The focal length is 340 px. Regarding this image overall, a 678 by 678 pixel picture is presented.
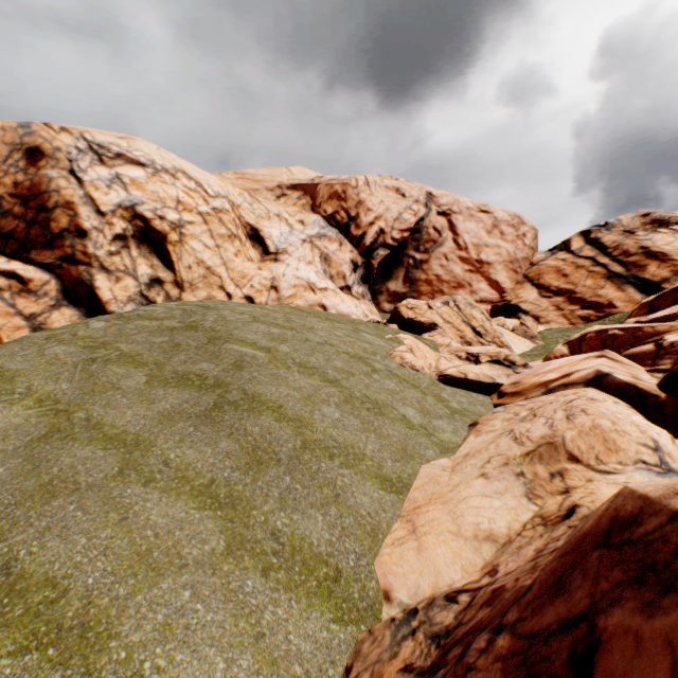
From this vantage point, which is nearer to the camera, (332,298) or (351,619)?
(351,619)

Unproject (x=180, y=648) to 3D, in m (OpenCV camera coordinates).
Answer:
(-2.19, 4.28, 4.68)

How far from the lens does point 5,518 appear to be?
6430mm

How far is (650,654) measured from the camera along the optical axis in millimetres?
1924

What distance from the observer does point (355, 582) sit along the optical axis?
6434 mm

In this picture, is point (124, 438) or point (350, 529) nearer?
point (350, 529)

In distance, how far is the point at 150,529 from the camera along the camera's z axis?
6.39 metres

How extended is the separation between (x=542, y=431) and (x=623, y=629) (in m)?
7.35

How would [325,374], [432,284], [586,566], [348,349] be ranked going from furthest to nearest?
[432,284] → [348,349] → [325,374] → [586,566]

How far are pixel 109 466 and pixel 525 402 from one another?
13.0 meters

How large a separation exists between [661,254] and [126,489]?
4343cm

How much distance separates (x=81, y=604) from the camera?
16.3ft

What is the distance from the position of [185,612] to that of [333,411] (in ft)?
21.2

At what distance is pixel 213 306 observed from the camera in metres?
19.7

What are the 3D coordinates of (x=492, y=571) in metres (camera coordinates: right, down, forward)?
(2.55, 3.87, 5.64)

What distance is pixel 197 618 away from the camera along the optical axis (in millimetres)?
5086

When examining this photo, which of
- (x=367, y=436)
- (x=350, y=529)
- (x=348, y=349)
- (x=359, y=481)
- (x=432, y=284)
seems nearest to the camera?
(x=350, y=529)

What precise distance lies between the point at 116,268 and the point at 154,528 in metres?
16.3

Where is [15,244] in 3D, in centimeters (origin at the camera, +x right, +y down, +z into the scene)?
(-1633, -479, 1711)

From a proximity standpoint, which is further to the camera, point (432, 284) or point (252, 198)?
point (432, 284)

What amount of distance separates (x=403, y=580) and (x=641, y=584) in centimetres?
521

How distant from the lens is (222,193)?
2508 centimetres

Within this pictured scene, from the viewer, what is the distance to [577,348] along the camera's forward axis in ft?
59.2
